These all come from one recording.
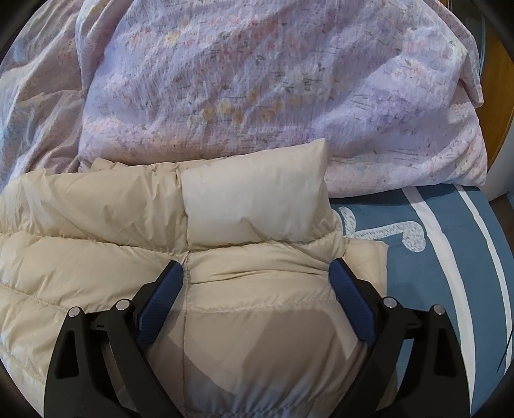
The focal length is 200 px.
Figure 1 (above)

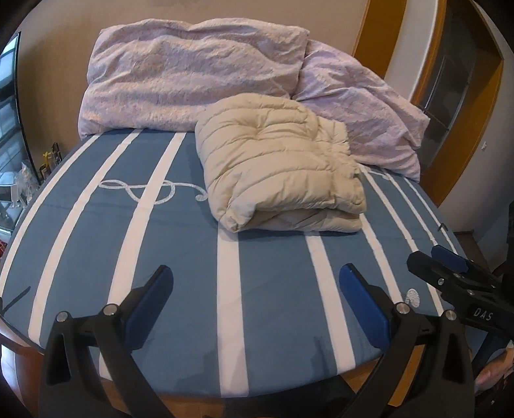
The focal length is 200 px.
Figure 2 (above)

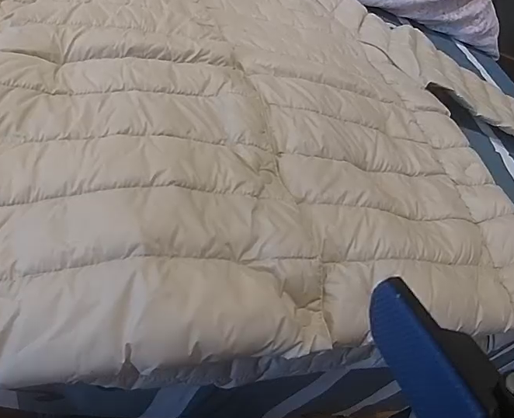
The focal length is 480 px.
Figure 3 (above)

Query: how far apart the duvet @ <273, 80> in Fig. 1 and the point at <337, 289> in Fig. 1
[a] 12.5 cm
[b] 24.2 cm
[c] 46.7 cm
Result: [a]
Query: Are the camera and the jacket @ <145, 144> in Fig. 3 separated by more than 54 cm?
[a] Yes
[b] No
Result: [b]
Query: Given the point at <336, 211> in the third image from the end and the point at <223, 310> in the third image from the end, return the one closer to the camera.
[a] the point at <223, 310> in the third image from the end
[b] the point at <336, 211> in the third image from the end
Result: [a]
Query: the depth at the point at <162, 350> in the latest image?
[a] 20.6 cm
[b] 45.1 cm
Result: [a]
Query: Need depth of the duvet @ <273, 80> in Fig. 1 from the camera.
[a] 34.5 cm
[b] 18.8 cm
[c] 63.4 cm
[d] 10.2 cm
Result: [d]
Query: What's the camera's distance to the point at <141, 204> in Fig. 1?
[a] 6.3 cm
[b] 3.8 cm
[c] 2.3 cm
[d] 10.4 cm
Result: [d]
